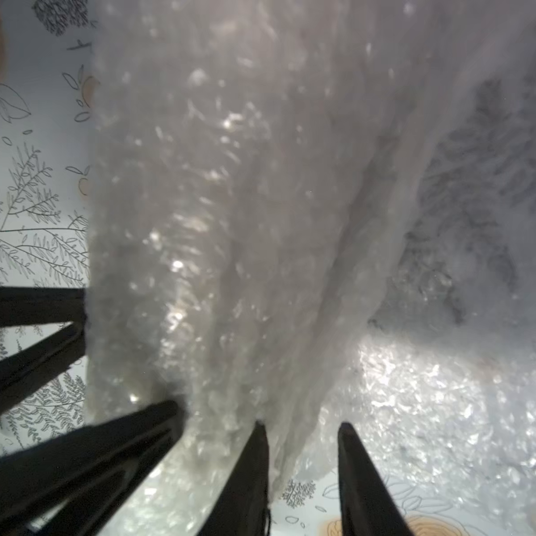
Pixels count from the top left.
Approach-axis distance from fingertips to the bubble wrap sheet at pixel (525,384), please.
Approx. 17 mm.

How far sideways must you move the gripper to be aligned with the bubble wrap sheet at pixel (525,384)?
That's 80 mm right.

